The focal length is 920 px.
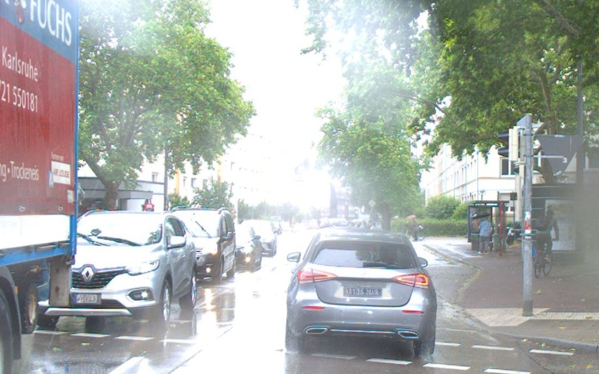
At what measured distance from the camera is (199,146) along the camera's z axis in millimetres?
57401

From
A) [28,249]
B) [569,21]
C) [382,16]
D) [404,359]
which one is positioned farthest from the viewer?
[569,21]

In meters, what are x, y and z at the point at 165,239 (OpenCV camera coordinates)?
(-1.93, 0.73, 13.49)

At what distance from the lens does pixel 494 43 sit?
3326 cm

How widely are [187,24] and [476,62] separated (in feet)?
105

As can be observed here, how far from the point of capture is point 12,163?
6.46 meters

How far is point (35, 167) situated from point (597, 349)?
25.5ft

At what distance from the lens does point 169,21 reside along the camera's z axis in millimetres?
68391

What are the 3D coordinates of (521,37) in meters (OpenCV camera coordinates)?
(7.93, -5.11, 32.65)

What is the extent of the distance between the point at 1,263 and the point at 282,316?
428 centimetres

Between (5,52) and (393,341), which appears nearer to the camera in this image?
(5,52)

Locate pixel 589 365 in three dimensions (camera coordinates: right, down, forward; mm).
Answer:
(3464, 2032, 10765)

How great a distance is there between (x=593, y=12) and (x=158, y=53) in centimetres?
3430

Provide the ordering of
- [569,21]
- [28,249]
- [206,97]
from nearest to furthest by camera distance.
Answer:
[28,249], [569,21], [206,97]

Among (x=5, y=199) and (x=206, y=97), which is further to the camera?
(x=206, y=97)

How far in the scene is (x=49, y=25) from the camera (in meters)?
7.38

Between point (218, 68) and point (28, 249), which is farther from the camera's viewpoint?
point (218, 68)

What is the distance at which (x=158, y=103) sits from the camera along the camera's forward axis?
56577mm

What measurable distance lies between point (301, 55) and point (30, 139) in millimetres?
24225

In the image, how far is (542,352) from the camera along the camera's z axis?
1180 cm

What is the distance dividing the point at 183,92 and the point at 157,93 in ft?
12.7

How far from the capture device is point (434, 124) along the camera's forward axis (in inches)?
1879

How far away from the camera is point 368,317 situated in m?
9.99
